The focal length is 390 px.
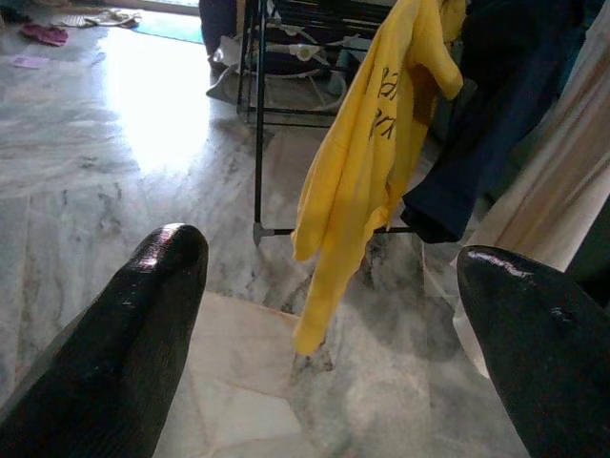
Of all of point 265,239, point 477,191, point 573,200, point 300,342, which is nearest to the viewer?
point 477,191

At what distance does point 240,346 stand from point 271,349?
2.68 inches

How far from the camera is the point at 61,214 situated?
1059 mm

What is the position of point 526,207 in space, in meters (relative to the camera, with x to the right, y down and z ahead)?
(0.334, -0.031, 0.594)

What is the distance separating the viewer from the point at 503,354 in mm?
80

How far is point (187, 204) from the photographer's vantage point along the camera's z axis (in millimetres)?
1181

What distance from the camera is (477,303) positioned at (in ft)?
0.298

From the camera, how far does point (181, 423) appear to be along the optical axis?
72.2cm

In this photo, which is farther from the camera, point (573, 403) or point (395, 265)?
point (395, 265)

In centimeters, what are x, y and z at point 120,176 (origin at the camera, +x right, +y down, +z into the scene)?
(-59.5, -16.0, 122.1)

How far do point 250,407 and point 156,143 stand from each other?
101.4 cm

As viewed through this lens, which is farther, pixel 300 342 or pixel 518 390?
pixel 300 342

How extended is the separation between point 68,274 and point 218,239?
0.374m

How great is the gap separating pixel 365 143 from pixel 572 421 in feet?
1.125

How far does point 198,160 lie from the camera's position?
1.366 metres

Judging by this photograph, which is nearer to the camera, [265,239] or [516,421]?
[516,421]

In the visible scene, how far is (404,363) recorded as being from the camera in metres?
0.905

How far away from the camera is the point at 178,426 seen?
2.353ft

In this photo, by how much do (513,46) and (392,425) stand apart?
70.6cm

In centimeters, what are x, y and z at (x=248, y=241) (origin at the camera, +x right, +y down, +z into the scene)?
(-17.4, 4.1, 111.2)

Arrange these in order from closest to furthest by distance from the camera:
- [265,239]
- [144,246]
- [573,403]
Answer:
[573,403] → [144,246] → [265,239]

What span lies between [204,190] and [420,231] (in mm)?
922

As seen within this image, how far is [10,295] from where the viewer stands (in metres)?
0.854
